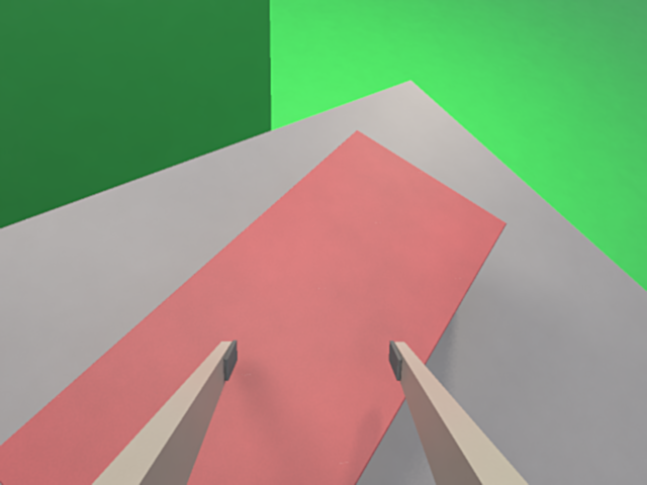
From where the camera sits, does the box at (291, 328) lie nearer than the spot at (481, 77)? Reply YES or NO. YES
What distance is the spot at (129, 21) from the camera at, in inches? 18.6 in
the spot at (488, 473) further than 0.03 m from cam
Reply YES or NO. YES
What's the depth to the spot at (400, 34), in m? 1.579 m
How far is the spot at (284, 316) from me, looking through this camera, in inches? 6.5 in
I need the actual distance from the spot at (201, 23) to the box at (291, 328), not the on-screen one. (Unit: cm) 55.5 cm
